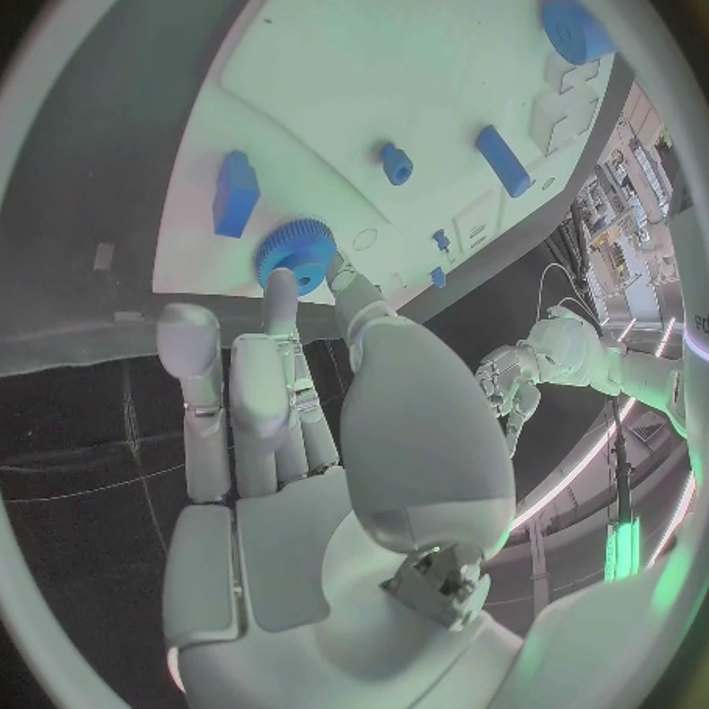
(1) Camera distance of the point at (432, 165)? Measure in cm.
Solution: 10.4 cm
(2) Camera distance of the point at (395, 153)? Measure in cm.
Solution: 8.0 cm
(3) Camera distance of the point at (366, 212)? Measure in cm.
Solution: 14.1 cm
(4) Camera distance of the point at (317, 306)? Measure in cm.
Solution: 25.7 cm
